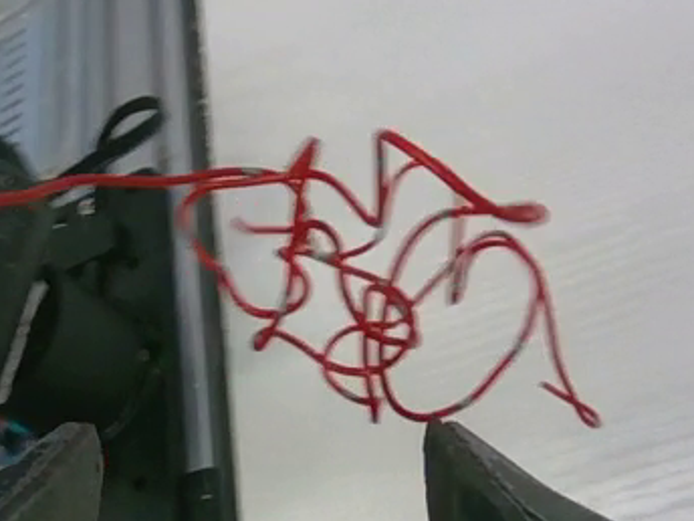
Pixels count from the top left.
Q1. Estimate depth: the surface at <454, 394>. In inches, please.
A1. 11.6 inches

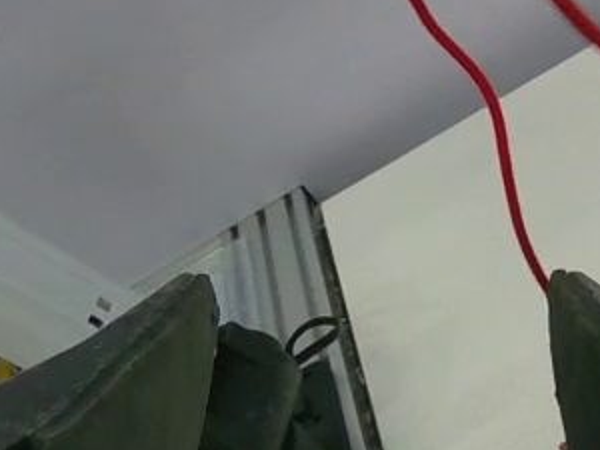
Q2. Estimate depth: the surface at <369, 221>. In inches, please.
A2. 28.3 inches

